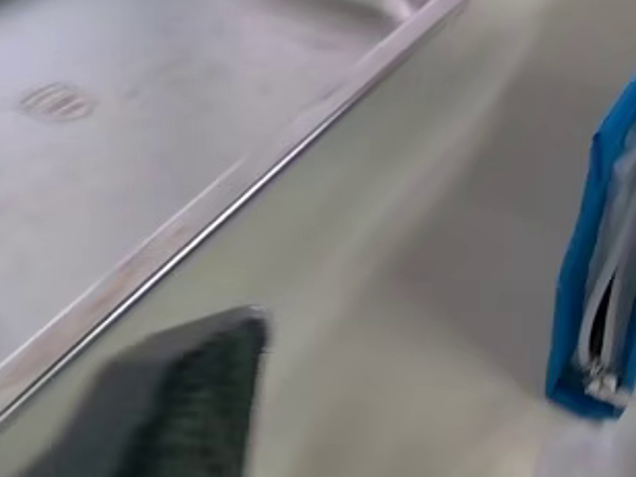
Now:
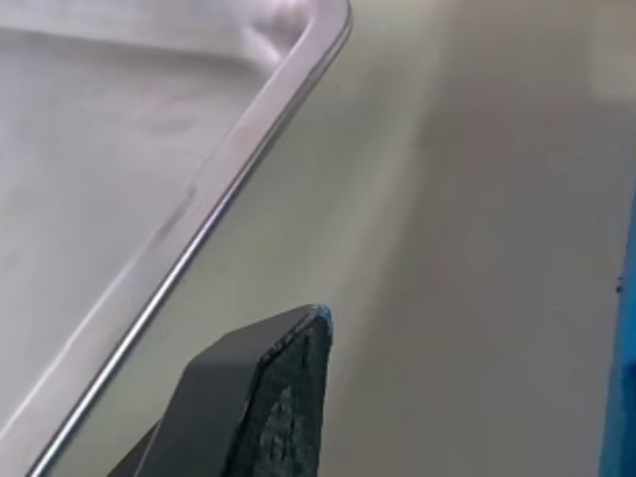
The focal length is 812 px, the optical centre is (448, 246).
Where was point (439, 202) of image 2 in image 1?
[504, 133]
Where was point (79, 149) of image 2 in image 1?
[257, 47]
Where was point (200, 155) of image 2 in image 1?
[342, 68]
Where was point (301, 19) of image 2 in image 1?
out of view
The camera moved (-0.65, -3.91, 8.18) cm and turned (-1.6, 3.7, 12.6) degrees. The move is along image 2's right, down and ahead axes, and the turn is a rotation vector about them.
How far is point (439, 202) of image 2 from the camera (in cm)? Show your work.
Match in image 1: (504, 133)
Lens distortion: small
Without the rotation = (504, 133) rotated by (1.6, -3.7, -12.6) degrees = (423, 106)
Shift in y = 106 - 202 = -96 px
Pixels from centre = 106 - 246 = -140 px
Depth = (focal length · move down - pixels from centre · move ahead) / shift = (812 · (-3.91) - (-140) · 8.18) / (-96) = (-3174.92 - (-1145.2)) / (-96) = -2029.72 / (-96) = 21.1 cm
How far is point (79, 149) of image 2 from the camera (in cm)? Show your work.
Match in image 1: (257, 47)
Lens distortion: small
Without the rotation = (257, 47) rotated by (1.6, -3.7, -12.6) degrees = (157, 73)
Shift in x = 157 - 79 = 78 px
Pixels from centre = 157 - 448 = -291 px
Depth = (focal length · move right - pixels from centre · move ahead) / shift = (812 · (-0.65) - (-291) · 8.18) / 78 = (-527.8 - (-2380.38)) / 78 = 1852.58 / 78 = 23.8 cm
